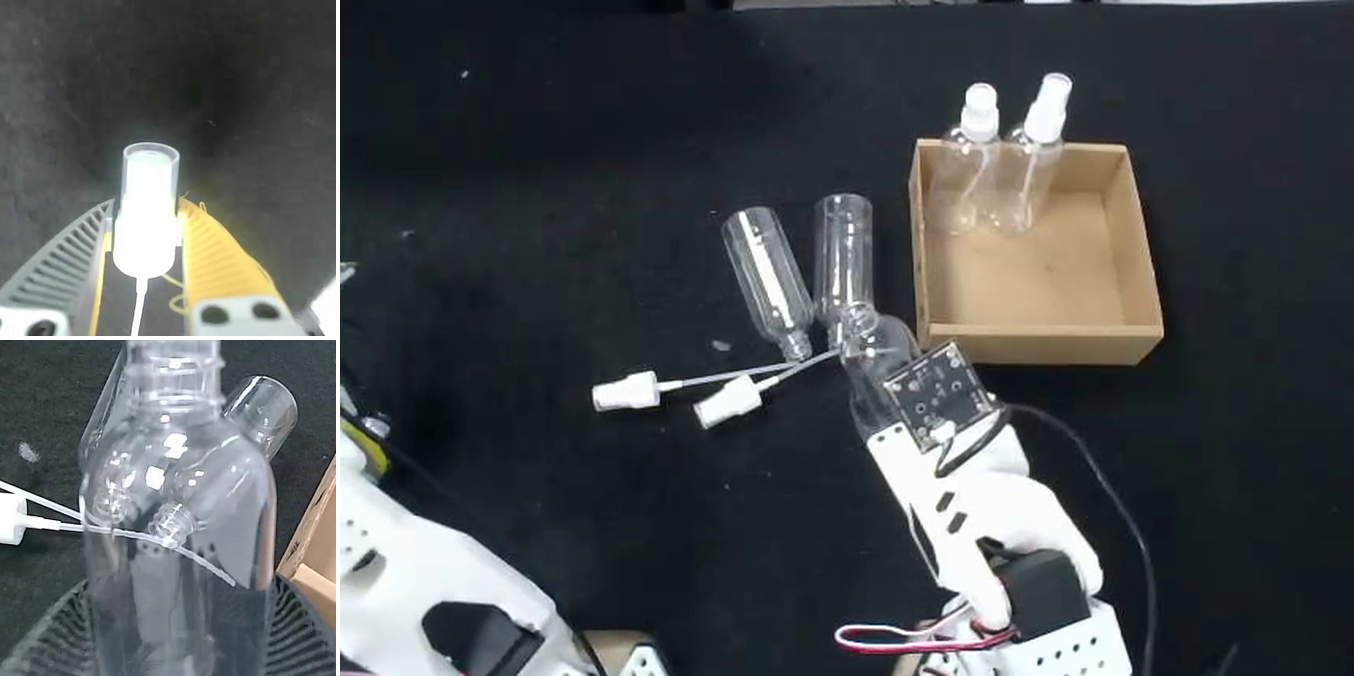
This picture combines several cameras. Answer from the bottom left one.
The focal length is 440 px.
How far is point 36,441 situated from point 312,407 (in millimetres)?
207

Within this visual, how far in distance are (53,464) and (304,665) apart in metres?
0.20

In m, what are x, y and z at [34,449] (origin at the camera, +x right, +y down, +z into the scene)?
(-0.076, -0.033, 0.257)

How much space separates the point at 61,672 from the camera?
92 millimetres

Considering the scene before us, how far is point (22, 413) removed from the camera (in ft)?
0.89

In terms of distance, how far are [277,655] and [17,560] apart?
14.5 centimetres

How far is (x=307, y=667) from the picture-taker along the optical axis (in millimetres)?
89

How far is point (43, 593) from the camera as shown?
199 millimetres

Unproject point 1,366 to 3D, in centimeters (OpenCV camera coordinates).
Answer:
(-10.6, -9.1, 29.1)

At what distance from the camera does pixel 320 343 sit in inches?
14.86

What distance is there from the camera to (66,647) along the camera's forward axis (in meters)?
0.10

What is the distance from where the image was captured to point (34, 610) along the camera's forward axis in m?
0.20

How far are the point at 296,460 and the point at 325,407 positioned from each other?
6.5 cm

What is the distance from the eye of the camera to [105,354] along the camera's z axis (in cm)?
30.4

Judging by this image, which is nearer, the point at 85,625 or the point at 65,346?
the point at 85,625

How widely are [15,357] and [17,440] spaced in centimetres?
7.2

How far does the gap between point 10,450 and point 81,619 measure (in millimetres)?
174

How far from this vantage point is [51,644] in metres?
0.10

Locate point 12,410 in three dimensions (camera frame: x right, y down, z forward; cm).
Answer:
(-9.3, -5.9, 27.3)
